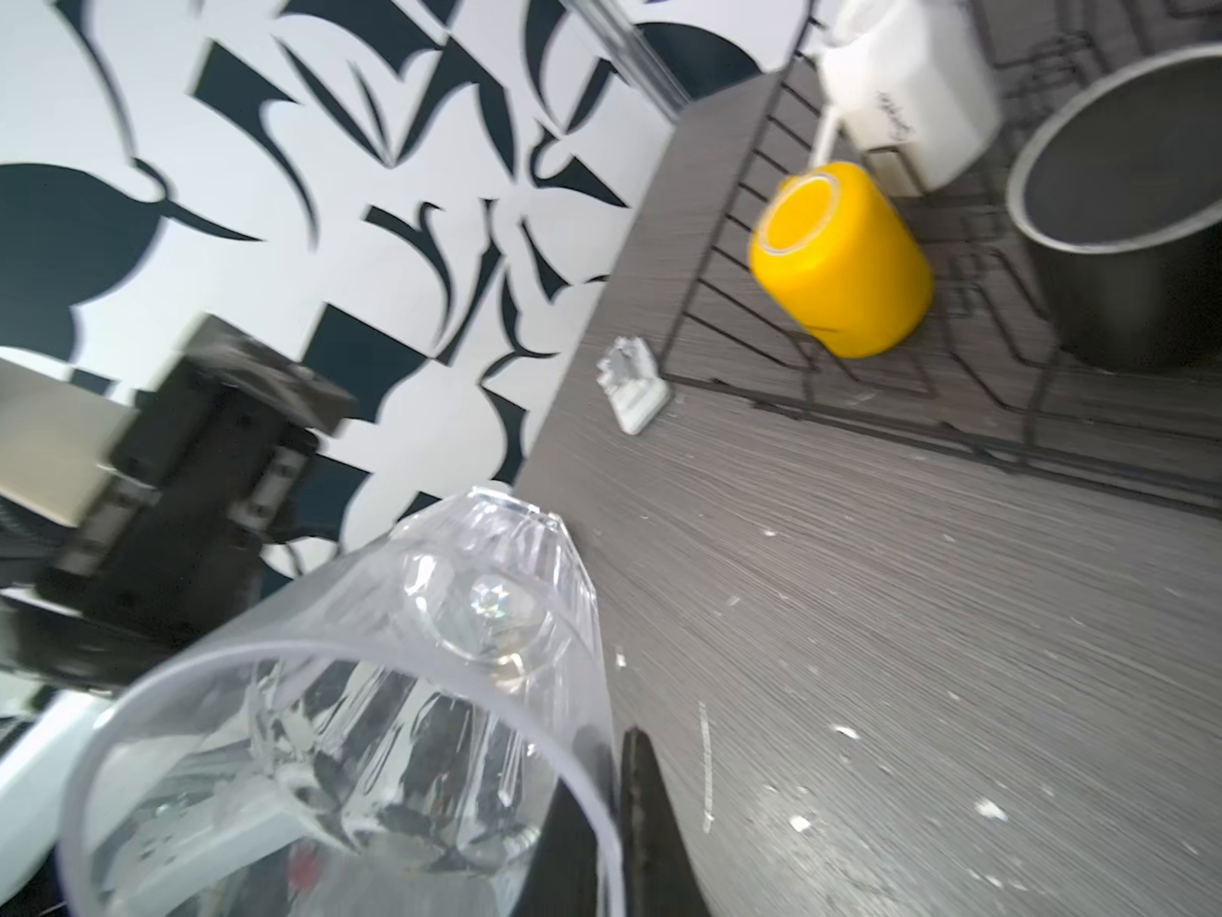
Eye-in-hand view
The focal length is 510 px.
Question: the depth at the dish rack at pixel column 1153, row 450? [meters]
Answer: Approximately 0.255 meters.

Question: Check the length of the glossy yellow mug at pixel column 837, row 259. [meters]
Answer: Approximately 0.123 meters.

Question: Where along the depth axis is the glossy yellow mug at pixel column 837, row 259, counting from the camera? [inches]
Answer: Approximately 11.7 inches.

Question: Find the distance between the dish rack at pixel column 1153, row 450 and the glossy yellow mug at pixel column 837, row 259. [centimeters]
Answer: Approximately 17.9 centimeters.

